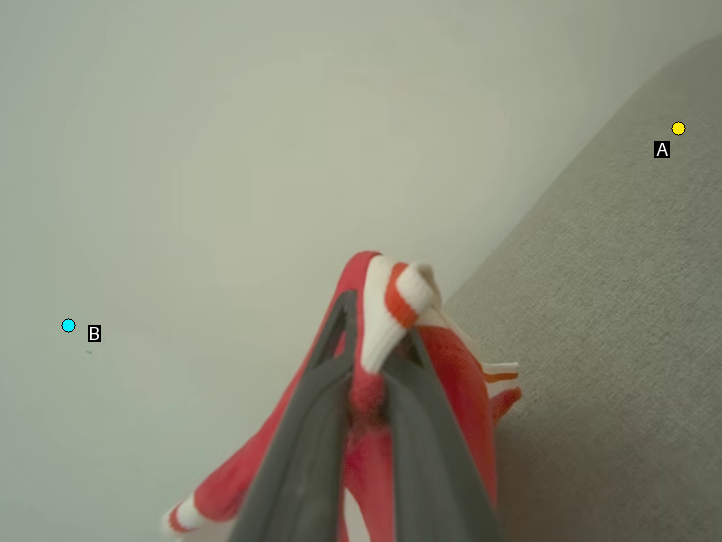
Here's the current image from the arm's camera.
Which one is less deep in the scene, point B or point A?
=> point A
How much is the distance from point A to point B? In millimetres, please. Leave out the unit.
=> 654
